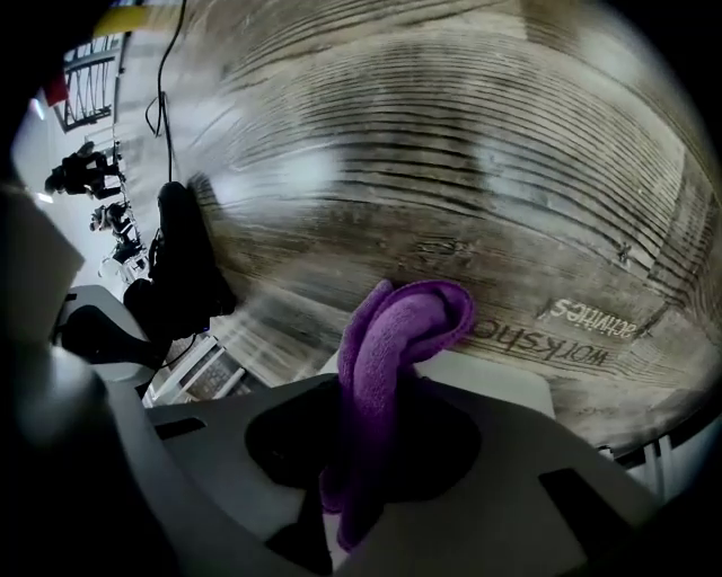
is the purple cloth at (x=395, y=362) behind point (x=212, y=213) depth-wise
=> Nope.
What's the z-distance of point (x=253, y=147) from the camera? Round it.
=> About 10 centimetres.
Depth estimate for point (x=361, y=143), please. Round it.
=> About 8 centimetres.
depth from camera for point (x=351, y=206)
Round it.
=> About 10 centimetres.
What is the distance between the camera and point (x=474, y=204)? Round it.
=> About 7 centimetres.
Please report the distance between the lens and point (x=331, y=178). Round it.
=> About 9 centimetres.
